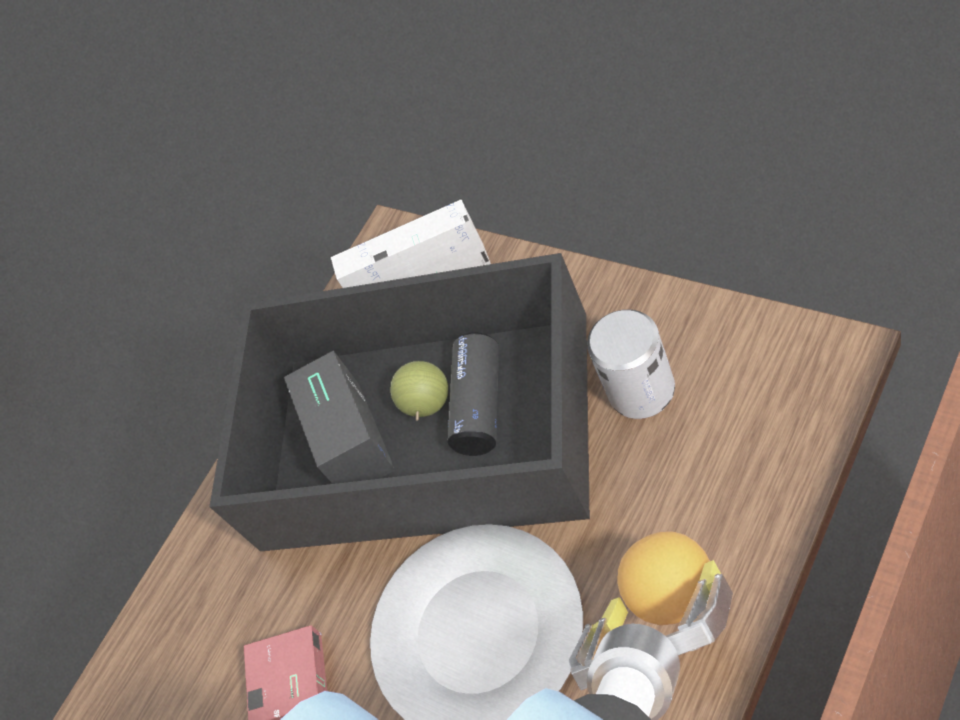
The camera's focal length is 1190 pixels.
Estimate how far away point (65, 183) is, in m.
2.826
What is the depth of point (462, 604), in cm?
122.4
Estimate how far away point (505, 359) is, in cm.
137.1
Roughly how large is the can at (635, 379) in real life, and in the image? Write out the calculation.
True size ≈ 12.2 cm
Opposite edges: (613, 312), (648, 416)
Size in the image = √((648 − 613)² + (416 − 312)²) = 110 px
